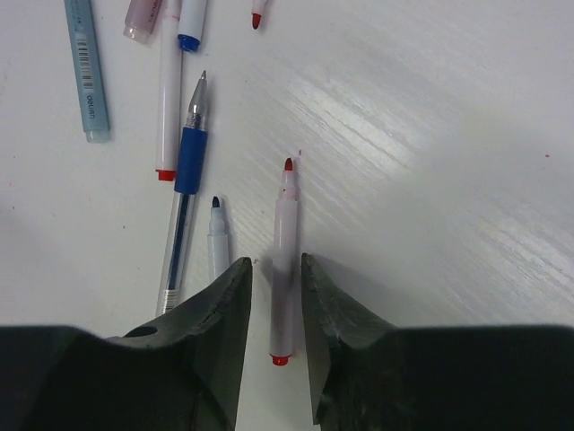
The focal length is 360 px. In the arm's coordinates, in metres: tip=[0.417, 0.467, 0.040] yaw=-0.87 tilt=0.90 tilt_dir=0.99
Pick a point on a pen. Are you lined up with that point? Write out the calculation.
Pen: pixel (285, 206)
Where the gripper would land, going straight down: (276, 263)
Gap right in the image ≈ 0.006 m
Gap up in the image ≈ 0.024 m
Image right, in the arm's axes = (cos(yaw), sin(yaw)) = (cos(-0.87), sin(-0.87)) = (0.645, -0.764)
Image up, in the arm's axes = (-sin(yaw), cos(yaw)) = (0.764, 0.645)
Move = gap right · image right + gap up · image up = 0.006 · (0.645, -0.764) + 0.024 · (0.764, 0.645) = (0.022, 0.011) m
New position = tip + move = (0.417, 0.467) + (0.022, 0.011) = (0.439, 0.478) m
Length of the move = √(0.022² + 0.011²) = 0.025 m
Lined up (within 0.02 m)? 0.025 ≥ 0.02, so no
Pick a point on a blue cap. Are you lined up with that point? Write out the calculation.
Blue cap: pixel (188, 44)
Where the gripper would land, going straight down: (276, 263)
Gap right in the image ≈ -0.036 m
Gap up in the image ≈ 0.094 m
Image right, in the arm's axes = (cos(yaw), sin(yaw)) = (cos(-0.87), sin(-0.87)) = (0.645, -0.764)
Image up, in the arm's axes = (-sin(yaw), cos(yaw)) = (0.764, 0.645)
Move = gap right · image right + gap up · image up = -0.036 · (0.645, -0.764) + 0.094 · (0.764, 0.645) = (0.049, 0.088) m
New position = tip + move = (0.417, 0.467) + (0.049, 0.088) = (0.466, 0.555) m
Length of the move = √(0.049² + 0.088²) = 0.101 m
Lined up (within 0.02 m)? 0.101 ≥ 0.02, so no
